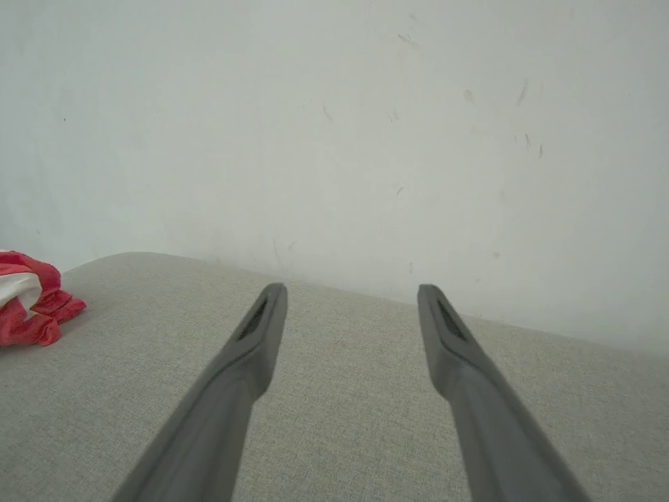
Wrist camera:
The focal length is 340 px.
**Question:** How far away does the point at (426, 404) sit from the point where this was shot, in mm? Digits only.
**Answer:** 288

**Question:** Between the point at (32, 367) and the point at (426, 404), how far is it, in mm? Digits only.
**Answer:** 374

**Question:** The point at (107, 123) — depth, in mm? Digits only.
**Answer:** 691

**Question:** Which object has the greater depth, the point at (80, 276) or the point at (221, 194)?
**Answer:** point at (221, 194)

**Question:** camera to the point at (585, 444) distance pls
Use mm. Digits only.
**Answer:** 250

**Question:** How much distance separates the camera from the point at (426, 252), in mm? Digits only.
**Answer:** 524

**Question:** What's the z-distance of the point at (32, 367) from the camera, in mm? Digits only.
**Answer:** 336

